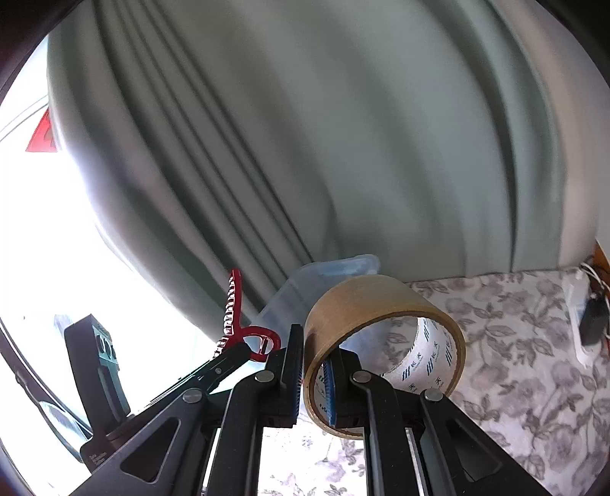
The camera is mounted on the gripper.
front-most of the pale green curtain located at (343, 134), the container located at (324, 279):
the pale green curtain
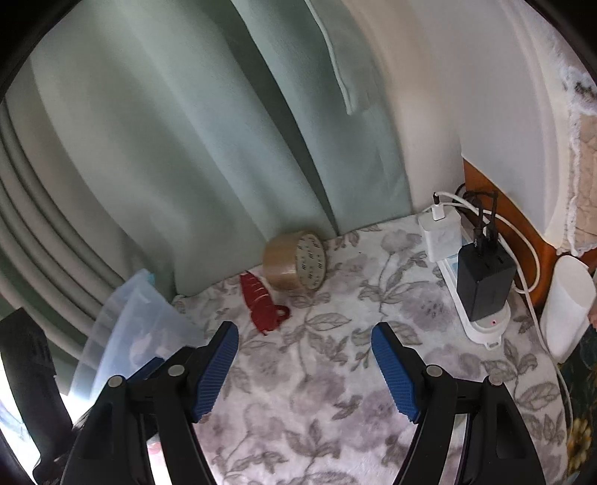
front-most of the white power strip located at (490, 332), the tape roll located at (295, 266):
the white power strip
